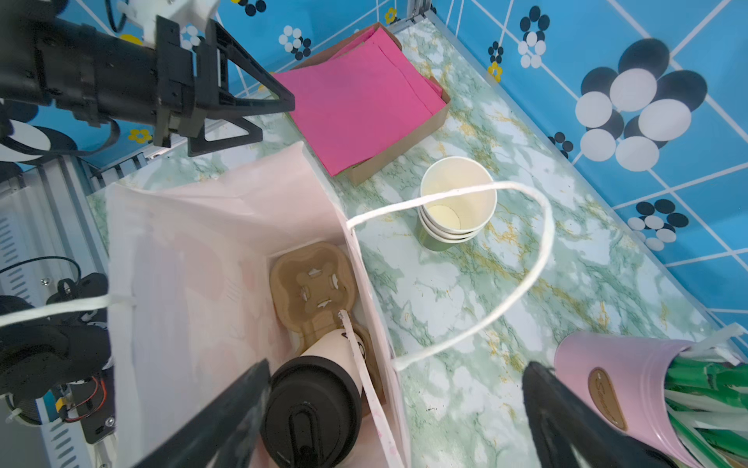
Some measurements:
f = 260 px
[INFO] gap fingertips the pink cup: 0.318 metres
